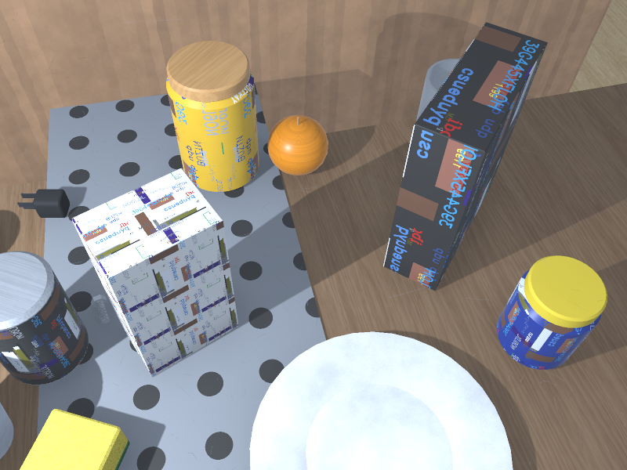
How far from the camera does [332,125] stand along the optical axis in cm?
121.6

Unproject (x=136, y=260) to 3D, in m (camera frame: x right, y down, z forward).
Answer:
(-0.124, 0.018, 0.420)

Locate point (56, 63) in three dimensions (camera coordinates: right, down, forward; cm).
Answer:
(-40.8, -27.2, 94.7)

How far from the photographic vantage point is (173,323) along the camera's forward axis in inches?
19.73

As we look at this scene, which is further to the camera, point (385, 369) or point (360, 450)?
point (385, 369)

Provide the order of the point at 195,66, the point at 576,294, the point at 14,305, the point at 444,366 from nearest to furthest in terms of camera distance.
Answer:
the point at 14,305 < the point at 576,294 < the point at 444,366 < the point at 195,66

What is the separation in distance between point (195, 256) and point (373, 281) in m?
0.223

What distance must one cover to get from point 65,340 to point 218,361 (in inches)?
5.28

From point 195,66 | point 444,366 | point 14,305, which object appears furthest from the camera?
point 195,66

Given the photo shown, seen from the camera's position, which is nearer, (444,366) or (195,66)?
(444,366)

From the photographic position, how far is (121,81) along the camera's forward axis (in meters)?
1.003

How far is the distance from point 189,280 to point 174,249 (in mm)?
47

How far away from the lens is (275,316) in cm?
58.5

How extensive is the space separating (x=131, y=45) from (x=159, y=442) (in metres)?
0.678

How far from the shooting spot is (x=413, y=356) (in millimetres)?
548

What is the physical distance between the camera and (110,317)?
1.897 feet

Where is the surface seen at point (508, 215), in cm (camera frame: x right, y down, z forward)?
(22.0, -2.3, 67.4)

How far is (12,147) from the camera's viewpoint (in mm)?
1050

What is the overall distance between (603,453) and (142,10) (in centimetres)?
84.2

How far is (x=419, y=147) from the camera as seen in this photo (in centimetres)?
48.2

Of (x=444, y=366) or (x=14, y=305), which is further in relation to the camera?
(x=444, y=366)

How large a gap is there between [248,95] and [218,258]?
19.7 centimetres

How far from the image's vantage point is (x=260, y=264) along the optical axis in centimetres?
62.1
